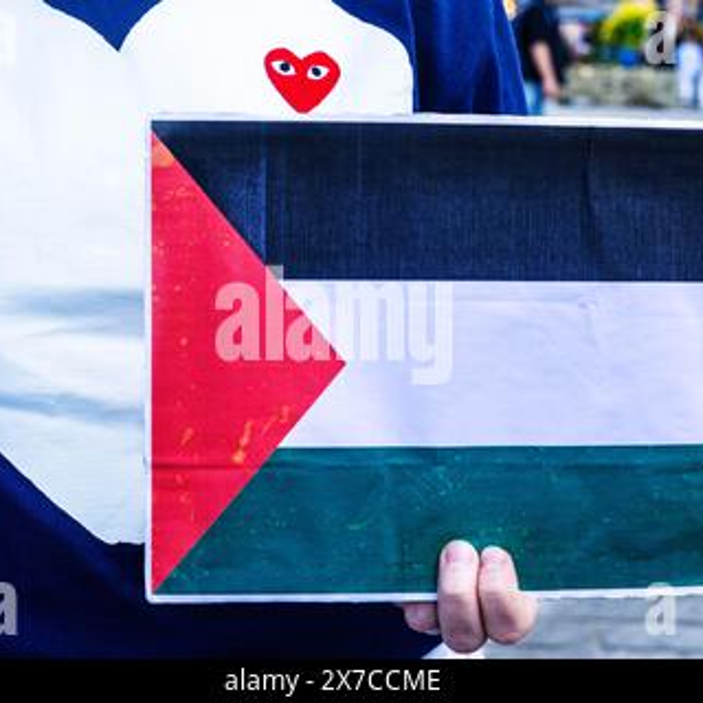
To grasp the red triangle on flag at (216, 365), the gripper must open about 9 cm.
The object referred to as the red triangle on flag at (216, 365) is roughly 20 cm long.
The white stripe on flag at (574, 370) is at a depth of 100 cm.
